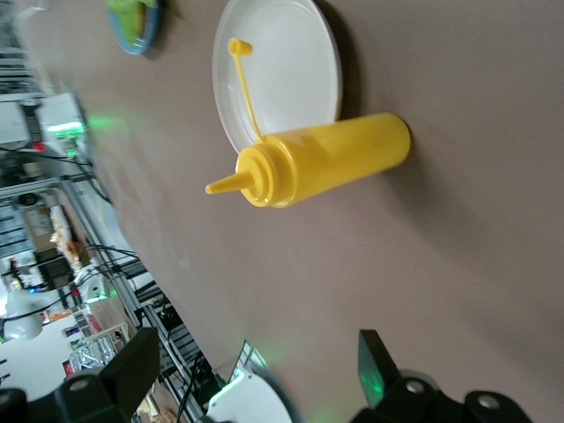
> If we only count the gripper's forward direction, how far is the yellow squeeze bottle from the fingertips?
0.05 metres along the approach axis.
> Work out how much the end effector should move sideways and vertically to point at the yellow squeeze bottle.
Adjust 0.02 metres to the right and 0.08 metres up.
